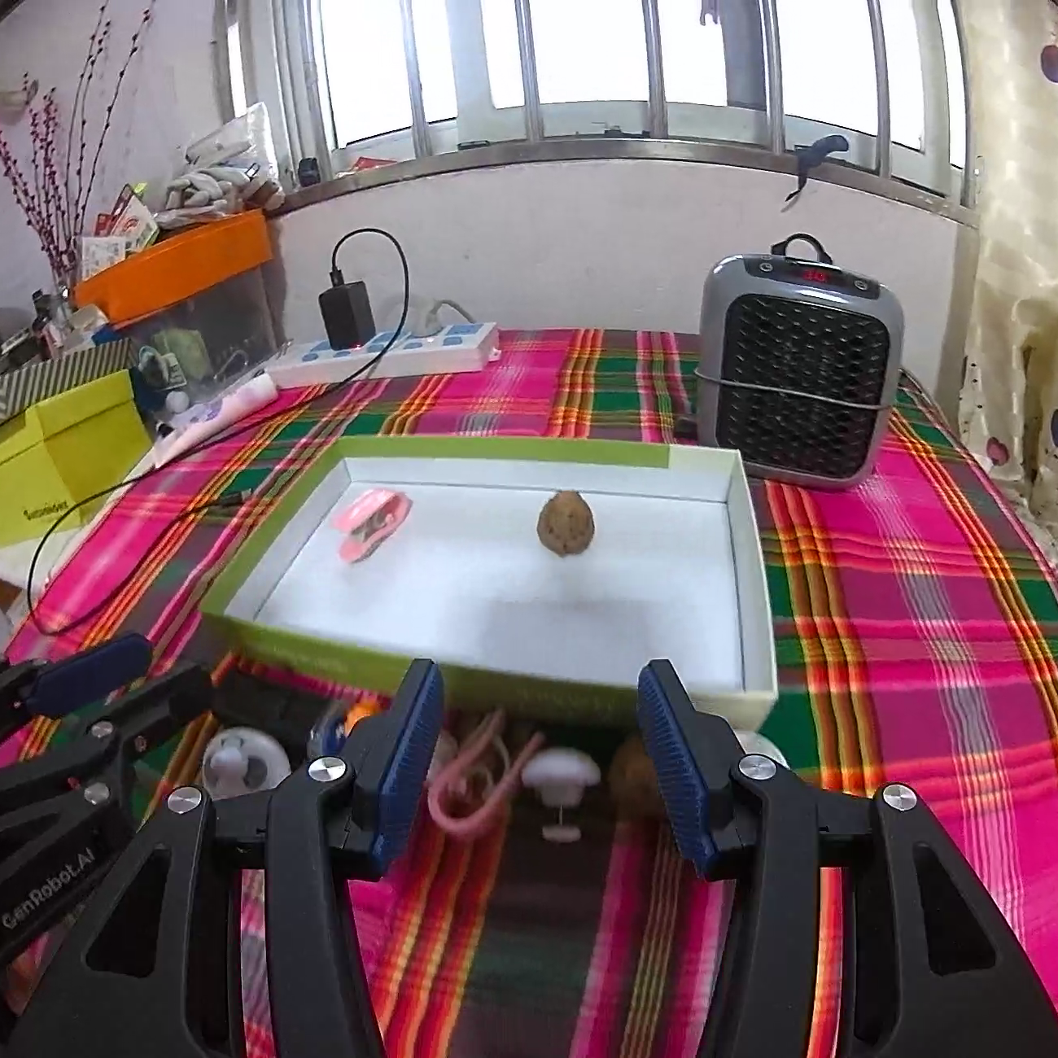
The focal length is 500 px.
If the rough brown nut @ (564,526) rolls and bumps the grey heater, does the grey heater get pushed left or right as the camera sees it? right
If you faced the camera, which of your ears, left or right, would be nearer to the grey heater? left
